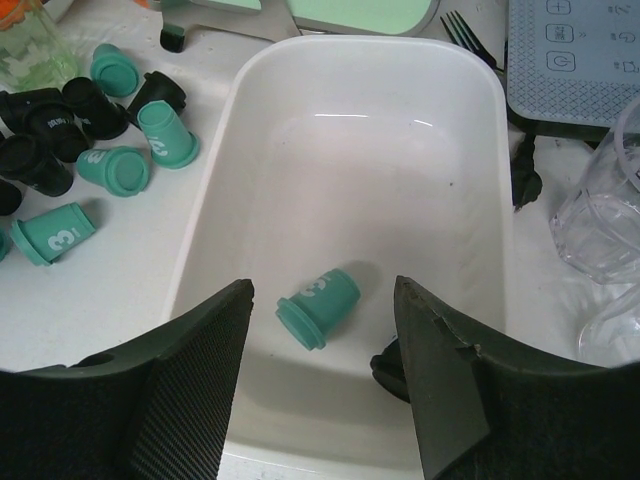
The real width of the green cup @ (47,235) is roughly 28 millimeters.
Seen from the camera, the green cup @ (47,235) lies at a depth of 255 millimeters.
